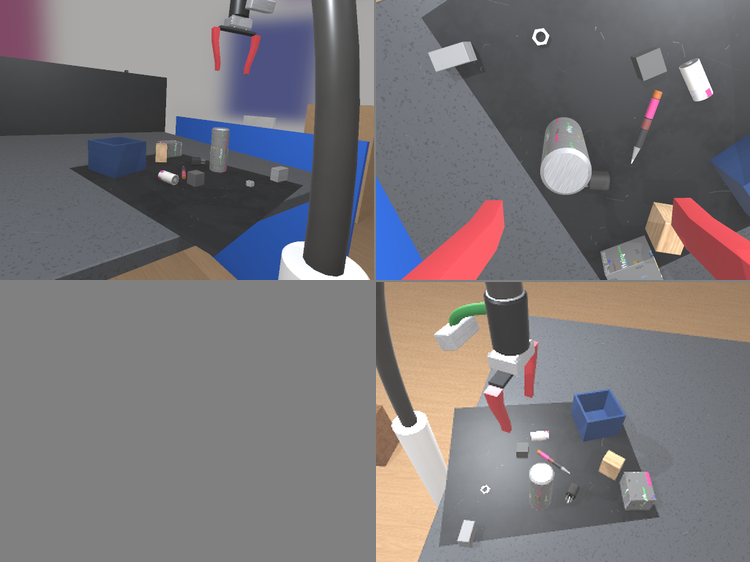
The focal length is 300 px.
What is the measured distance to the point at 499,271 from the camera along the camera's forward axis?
508 millimetres

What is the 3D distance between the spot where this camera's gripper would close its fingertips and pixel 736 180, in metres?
0.32

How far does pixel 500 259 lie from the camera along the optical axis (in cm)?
50.0

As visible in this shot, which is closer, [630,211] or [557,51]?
[557,51]

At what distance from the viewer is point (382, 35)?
388 millimetres

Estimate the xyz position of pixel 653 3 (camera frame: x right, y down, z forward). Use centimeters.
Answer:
(11.4, -17.3, 38.1)

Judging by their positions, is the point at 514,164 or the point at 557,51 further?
the point at 514,164

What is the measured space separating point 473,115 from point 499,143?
0.05 metres

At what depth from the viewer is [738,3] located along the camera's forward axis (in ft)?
1.25

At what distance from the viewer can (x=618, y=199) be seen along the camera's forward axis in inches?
18.42

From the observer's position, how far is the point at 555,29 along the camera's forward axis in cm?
38.9

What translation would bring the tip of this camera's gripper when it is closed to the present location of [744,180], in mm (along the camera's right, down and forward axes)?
(214, 16, 233)

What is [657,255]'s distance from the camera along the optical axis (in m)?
0.50

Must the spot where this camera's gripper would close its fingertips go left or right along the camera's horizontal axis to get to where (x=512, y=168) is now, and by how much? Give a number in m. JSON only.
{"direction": "left", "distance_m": 0.088}

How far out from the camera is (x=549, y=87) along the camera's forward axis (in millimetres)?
412

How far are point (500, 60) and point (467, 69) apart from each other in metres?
0.05

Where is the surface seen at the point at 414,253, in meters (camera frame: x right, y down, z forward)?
(-0.323, 0.246, 0.658)

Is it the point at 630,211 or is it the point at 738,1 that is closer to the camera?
the point at 738,1

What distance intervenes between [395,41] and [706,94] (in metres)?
0.41

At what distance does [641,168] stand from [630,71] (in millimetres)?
145

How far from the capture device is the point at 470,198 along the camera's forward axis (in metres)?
0.46

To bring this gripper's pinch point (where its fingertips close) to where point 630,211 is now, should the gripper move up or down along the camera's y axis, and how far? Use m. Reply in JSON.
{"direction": "down", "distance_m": 0.078}

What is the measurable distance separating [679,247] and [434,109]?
39.6cm

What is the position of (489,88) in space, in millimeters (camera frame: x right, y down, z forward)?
(-99, -70, 411)

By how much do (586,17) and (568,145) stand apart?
181 millimetres
